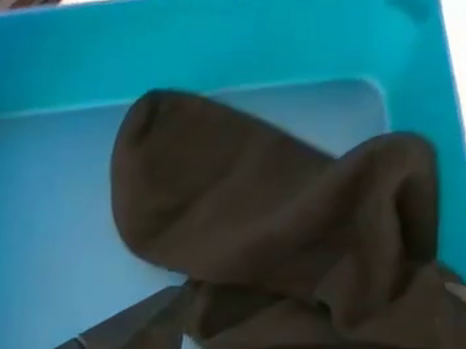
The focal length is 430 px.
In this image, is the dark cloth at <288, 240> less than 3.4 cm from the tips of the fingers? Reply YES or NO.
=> NO
